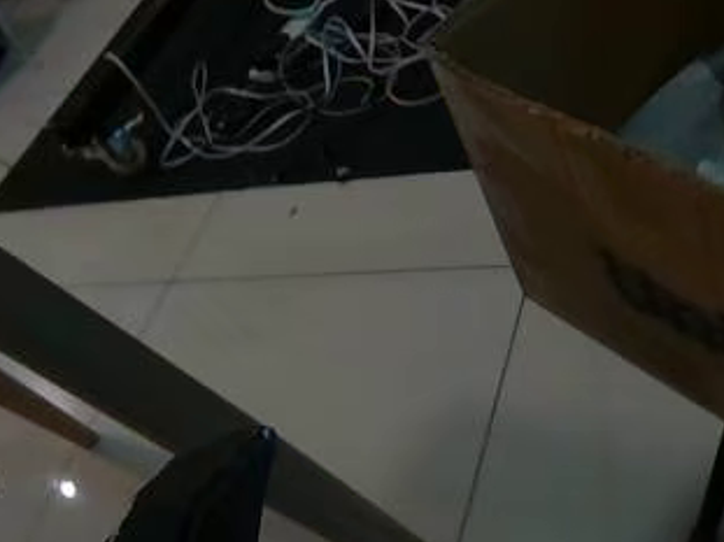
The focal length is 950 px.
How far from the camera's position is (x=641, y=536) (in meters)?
0.785

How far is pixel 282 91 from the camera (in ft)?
4.827

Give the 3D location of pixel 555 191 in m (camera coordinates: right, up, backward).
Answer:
(0.076, 0.031, -0.363)

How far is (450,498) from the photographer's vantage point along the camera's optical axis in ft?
2.903

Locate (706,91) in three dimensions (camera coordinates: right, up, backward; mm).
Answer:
(180, 94, -477)

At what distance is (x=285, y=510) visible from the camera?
1.784 ft

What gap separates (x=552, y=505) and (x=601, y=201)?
560 mm

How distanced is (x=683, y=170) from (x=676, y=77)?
0.216 meters

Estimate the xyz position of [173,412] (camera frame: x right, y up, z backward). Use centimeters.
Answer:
(-8.8, -6.8, -45.5)

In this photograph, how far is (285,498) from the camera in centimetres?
53.5

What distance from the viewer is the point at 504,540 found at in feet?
2.736

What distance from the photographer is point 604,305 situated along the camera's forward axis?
39.9 cm

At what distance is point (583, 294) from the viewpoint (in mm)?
407

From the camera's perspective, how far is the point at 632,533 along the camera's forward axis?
79.0cm
